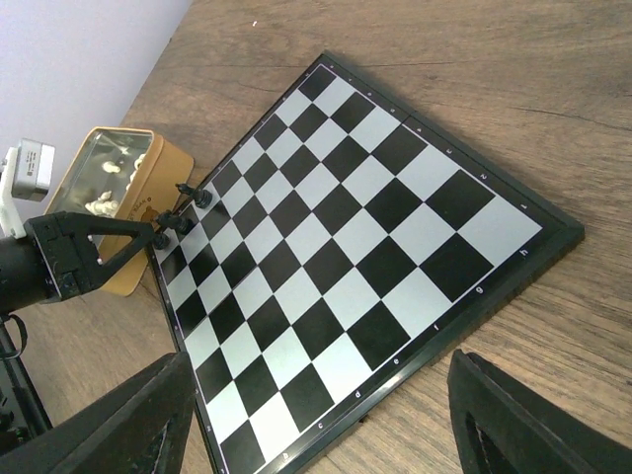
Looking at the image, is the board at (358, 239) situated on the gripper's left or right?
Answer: Right
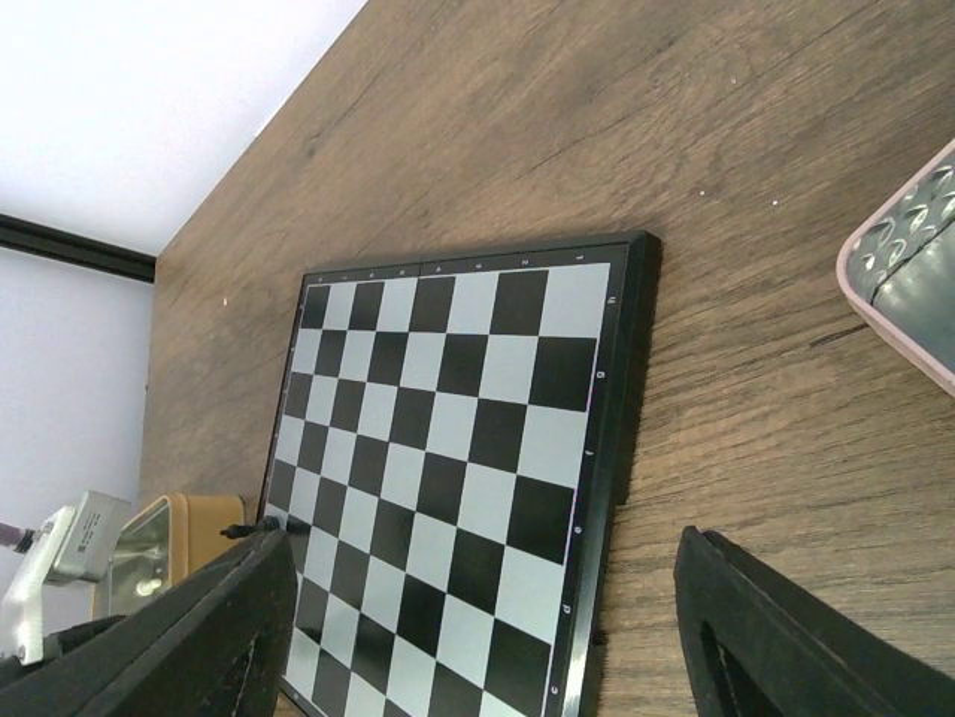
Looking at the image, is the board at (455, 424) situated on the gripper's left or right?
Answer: Left
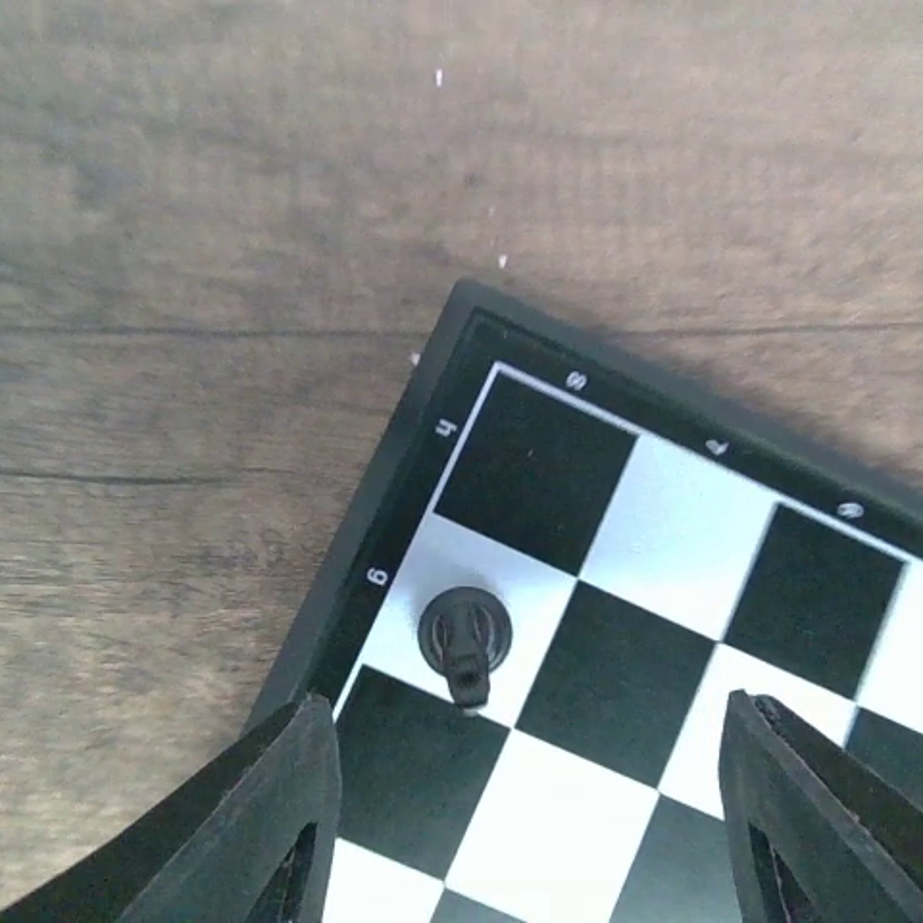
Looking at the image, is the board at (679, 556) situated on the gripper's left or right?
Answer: Right
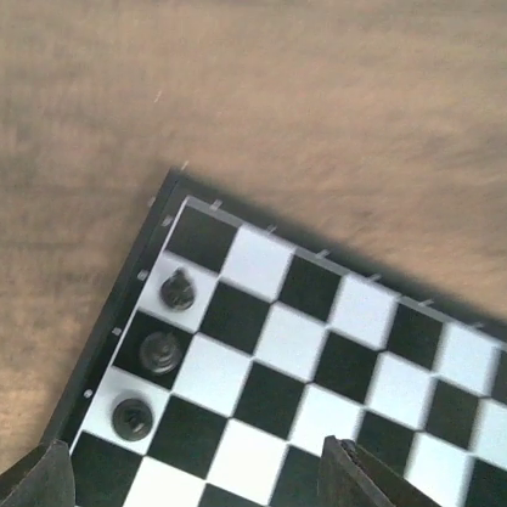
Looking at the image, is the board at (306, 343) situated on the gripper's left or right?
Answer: Right
